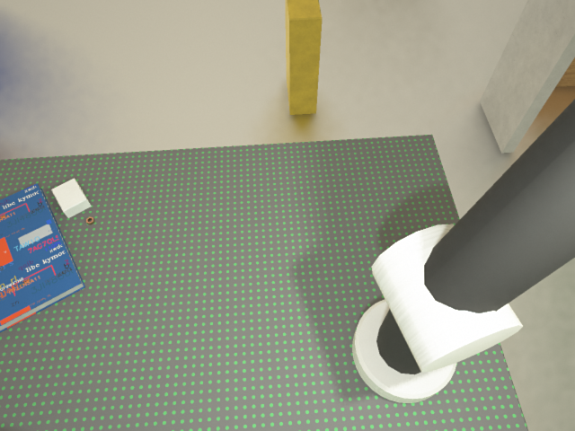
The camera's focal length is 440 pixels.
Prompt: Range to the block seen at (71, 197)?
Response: 24.4 inches

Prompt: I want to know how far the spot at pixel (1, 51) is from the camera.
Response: 80.1 inches

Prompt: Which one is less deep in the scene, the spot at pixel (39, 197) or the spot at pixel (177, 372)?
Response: the spot at pixel (177, 372)

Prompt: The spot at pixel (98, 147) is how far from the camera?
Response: 67.7 inches

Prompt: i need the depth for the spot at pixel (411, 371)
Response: 18.2 inches

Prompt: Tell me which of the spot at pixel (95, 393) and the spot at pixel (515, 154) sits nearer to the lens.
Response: the spot at pixel (95, 393)

